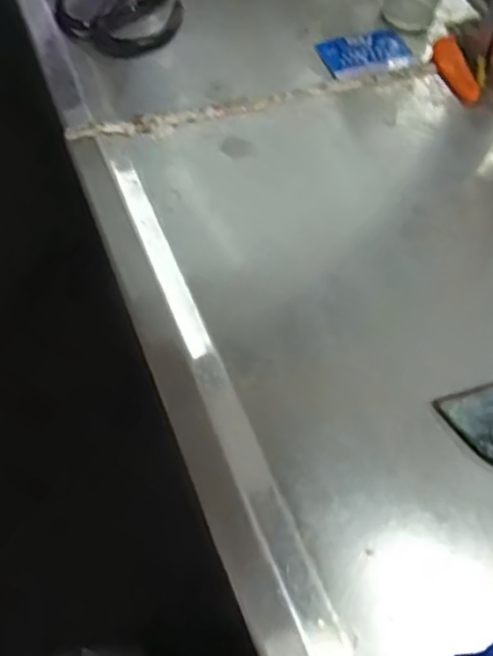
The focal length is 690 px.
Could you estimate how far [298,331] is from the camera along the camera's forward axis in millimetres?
464

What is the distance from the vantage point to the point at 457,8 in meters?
0.665

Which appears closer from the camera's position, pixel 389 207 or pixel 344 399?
pixel 344 399

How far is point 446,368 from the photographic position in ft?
1.466

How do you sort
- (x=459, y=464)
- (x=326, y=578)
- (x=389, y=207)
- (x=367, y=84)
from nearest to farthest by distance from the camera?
(x=326, y=578) → (x=459, y=464) → (x=389, y=207) → (x=367, y=84)

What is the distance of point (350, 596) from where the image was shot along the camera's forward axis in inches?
14.40

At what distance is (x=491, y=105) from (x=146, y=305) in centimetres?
37.3

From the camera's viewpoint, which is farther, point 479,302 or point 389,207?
point 389,207

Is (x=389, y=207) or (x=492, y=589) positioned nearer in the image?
(x=492, y=589)

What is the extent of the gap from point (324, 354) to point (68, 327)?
2.452ft

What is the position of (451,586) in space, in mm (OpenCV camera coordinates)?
(112, 142, 371)

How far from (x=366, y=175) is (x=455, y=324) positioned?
0.157 meters

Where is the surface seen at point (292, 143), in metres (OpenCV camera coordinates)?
(0.038, -0.151, 0.564)

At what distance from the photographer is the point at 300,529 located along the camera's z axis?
38.4 centimetres

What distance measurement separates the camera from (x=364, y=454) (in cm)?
41.4

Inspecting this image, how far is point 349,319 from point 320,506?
13.8 cm

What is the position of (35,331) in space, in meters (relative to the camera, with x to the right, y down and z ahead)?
(-0.340, 0.007, 1.126)

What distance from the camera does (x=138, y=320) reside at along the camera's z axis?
44.0 centimetres

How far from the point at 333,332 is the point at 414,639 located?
19.7 centimetres

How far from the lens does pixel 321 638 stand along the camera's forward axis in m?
0.350

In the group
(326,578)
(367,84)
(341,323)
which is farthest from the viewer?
(367,84)

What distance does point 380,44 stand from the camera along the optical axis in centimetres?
63.1

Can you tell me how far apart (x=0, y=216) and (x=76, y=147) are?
657 millimetres
